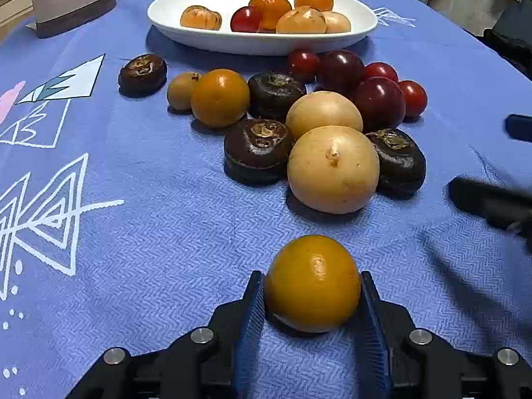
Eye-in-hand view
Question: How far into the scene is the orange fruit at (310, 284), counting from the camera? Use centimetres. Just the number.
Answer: 10

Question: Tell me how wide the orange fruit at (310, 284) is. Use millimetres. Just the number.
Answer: 35

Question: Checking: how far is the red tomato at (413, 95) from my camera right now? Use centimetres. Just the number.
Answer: 21

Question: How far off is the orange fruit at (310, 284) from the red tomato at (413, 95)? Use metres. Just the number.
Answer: 0.18

